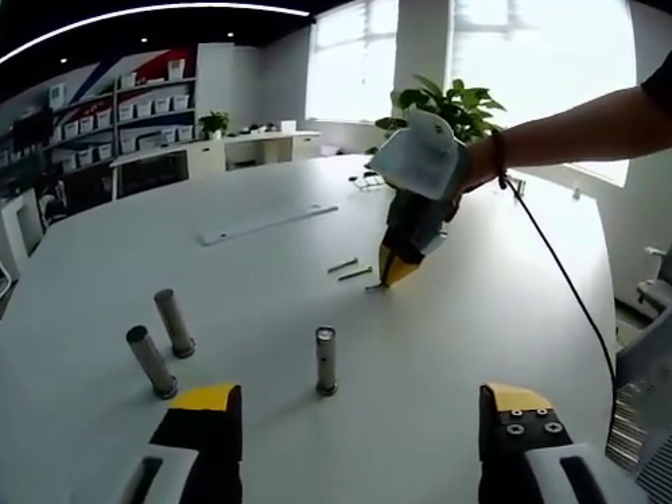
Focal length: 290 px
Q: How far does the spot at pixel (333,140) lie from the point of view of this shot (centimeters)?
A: Approximately 371.4 cm
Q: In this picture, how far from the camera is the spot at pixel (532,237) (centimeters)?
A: Approximately 52.6 cm
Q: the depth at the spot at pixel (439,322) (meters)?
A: Approximately 0.286 m
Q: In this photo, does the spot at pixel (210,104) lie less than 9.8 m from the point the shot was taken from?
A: Yes
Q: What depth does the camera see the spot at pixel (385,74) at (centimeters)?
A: Approximately 280.1 cm
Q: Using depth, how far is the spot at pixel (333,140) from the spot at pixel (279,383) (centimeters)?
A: Approximately 386.2 cm
